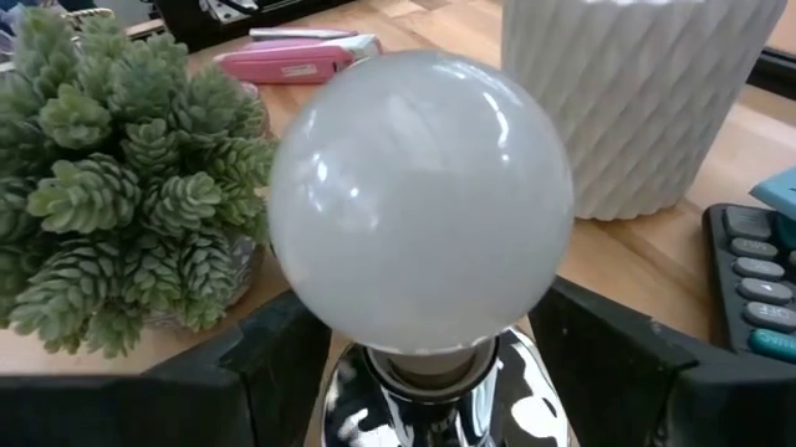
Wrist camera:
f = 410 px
Prompt: In the camera image, which way should you move to go from the lightbulb at pixel 421,198 toward the potted succulent at pixel 118,186, right or left? Return JSON.
Response: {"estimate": "left"}

Prompt: When the wrist drifts left in the image from above the potted succulent at pixel 118,186, is it going toward or away from the lightbulb at pixel 421,198? Return JSON.
Response: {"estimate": "away from"}

Prompt: With equal real widths, which would appear wider in the image: the potted succulent at pixel 118,186 or the lightbulb at pixel 421,198? Return JSON.
Response: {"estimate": "the lightbulb"}

